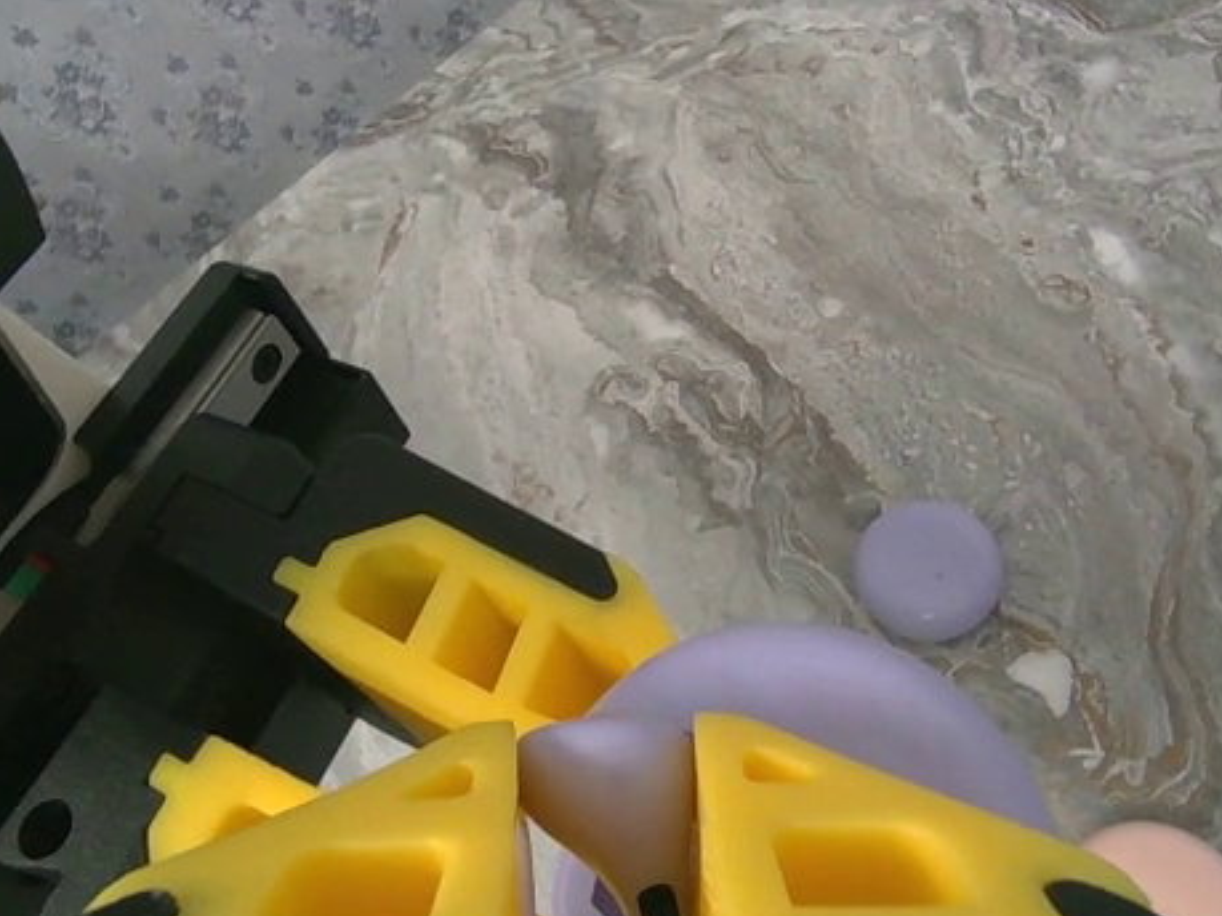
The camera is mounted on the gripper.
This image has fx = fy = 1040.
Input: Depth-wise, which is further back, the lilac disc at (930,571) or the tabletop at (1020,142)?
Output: The tabletop sits farther back.
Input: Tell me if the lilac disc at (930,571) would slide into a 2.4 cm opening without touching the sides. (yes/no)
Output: no
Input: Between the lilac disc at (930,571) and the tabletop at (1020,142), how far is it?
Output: ~223 mm
